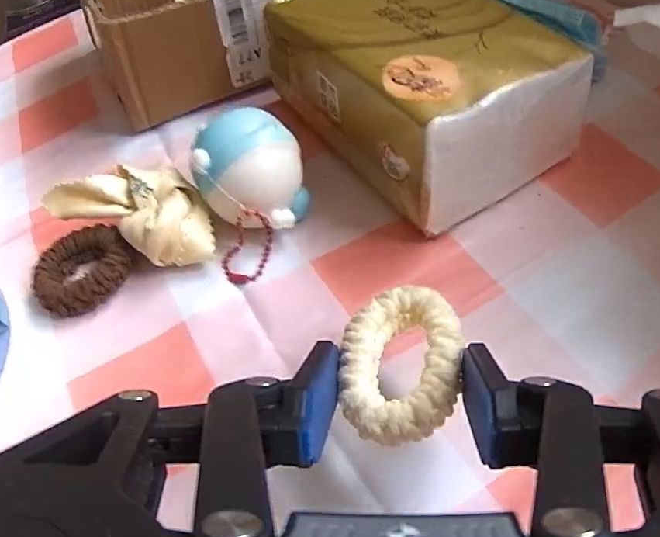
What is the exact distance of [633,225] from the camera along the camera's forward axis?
22.8 cm

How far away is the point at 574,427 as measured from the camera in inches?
3.35

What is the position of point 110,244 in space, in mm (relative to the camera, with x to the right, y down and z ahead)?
(-94, -9, 235)

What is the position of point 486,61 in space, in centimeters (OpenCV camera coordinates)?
(6.0, -8.1, 21.0)

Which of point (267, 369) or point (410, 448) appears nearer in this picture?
point (410, 448)

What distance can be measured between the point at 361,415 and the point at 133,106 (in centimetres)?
22.0

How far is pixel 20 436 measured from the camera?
7.71 inches

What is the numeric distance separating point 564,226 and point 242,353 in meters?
0.142

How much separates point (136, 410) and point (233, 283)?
139 millimetres

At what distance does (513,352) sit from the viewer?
0.650 feet

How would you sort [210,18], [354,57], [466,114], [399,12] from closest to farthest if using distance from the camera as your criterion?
1. [466,114]
2. [354,57]
3. [399,12]
4. [210,18]

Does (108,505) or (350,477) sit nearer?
(108,505)

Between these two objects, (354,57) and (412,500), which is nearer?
(412,500)

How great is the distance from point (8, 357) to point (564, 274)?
9.24 inches

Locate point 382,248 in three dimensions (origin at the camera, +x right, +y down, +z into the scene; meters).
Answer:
(0.021, -0.008, 0.236)

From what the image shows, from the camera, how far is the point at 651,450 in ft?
0.264

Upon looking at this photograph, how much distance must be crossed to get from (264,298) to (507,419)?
5.41 inches

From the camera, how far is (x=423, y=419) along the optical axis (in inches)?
5.32

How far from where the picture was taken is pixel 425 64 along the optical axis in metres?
0.212

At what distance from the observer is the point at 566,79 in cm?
21.5

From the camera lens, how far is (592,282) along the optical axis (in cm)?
21.3

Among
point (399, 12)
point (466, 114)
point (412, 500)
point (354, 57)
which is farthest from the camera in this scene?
point (399, 12)

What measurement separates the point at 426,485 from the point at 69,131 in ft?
0.915
